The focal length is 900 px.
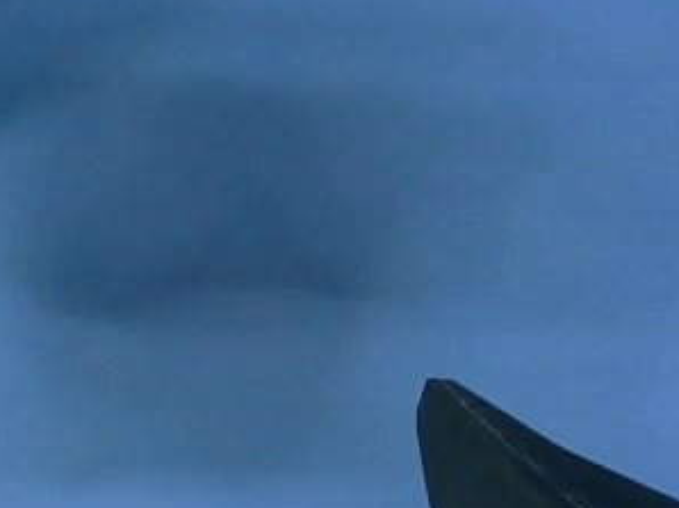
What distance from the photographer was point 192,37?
0.145m

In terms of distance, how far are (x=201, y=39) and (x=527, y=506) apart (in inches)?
3.46

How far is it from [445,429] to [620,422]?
7.3cm

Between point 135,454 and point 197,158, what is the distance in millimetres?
72

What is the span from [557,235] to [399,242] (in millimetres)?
29

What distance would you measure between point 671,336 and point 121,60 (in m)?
0.119

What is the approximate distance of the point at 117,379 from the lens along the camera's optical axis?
0.179 m

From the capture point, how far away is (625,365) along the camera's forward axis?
0.619ft

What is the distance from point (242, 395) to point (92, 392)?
0.103ft

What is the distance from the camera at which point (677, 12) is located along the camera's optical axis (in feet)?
0.499

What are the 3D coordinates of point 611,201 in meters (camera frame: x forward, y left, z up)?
(0.169, -0.048, 0.009)

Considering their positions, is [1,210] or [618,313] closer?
[1,210]

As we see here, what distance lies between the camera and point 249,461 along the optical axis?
7.62 inches

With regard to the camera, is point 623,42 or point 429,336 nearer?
point 623,42

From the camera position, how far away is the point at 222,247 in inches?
6.51

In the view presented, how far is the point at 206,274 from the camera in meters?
0.168

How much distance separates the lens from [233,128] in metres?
0.154

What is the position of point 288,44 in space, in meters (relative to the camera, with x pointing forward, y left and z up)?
(0.148, 0.009, 0.034)

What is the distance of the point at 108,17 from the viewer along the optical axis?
0.142m

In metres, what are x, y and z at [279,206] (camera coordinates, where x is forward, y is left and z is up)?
(0.162, 0.011, 0.009)

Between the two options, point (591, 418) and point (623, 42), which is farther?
point (591, 418)
